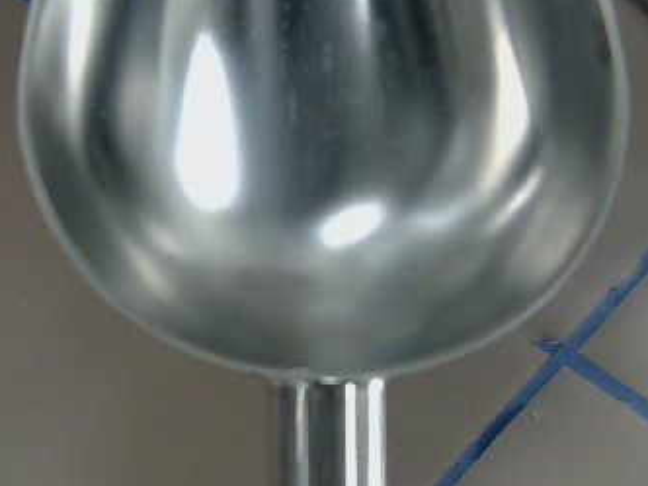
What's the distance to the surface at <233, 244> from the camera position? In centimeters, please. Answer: Maybe 12.0 cm.
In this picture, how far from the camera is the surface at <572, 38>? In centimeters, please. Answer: It's about 13.5 cm away.
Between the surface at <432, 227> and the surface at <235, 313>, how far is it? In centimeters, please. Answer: They're about 2.9 cm apart.
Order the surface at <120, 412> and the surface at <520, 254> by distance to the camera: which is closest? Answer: The nearer one is the surface at <520, 254>.
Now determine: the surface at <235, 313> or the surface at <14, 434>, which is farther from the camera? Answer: The surface at <14, 434>, I'd say.
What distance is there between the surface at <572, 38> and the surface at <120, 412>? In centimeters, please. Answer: 34.4 cm
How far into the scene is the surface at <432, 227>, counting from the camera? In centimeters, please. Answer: 12.4 cm, roughly.
